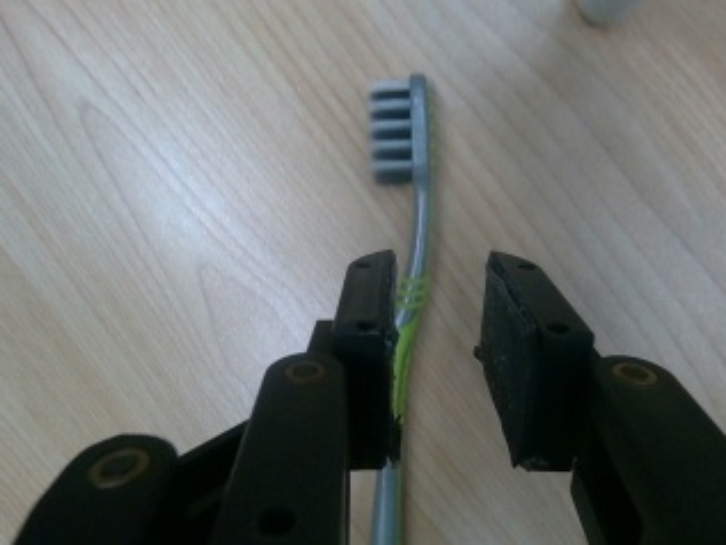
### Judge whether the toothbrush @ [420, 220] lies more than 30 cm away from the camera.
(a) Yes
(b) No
(b)

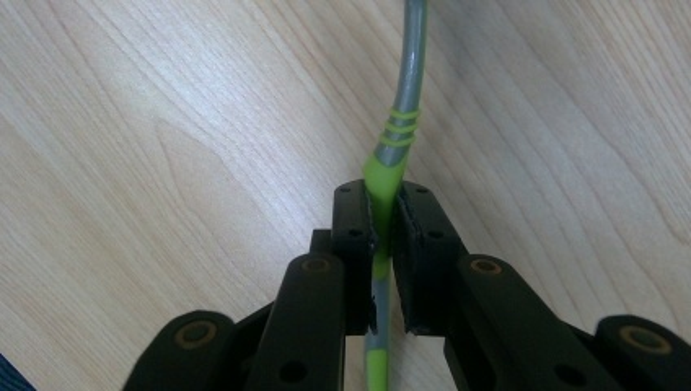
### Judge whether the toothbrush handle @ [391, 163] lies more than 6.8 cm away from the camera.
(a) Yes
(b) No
(a)

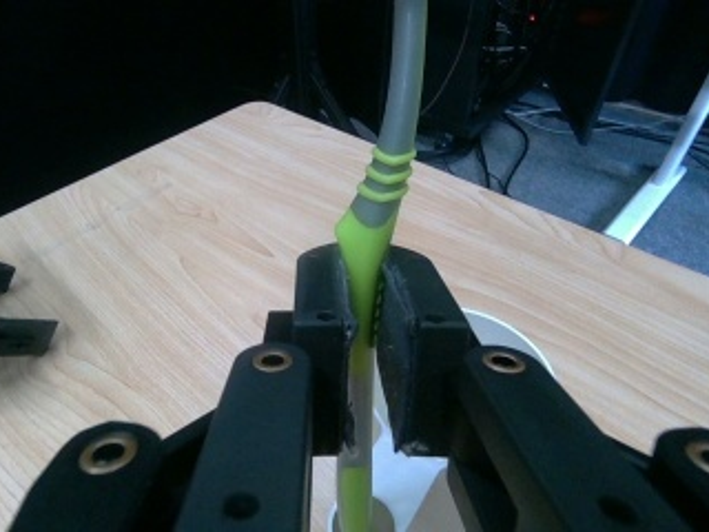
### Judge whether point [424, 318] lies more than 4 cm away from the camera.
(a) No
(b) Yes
(b)

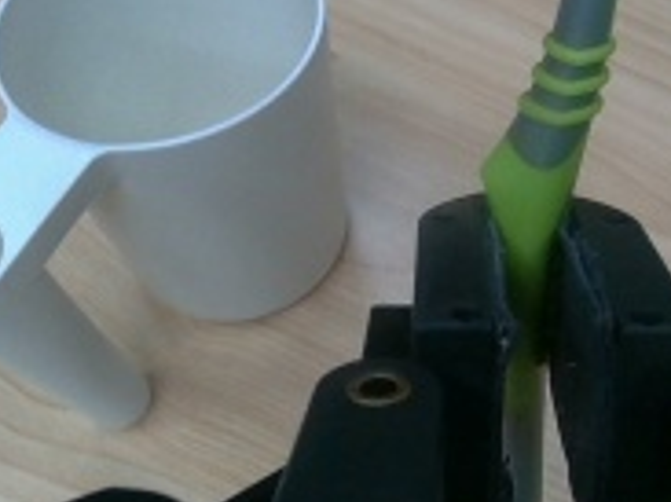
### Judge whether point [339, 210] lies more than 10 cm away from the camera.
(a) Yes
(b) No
(a)

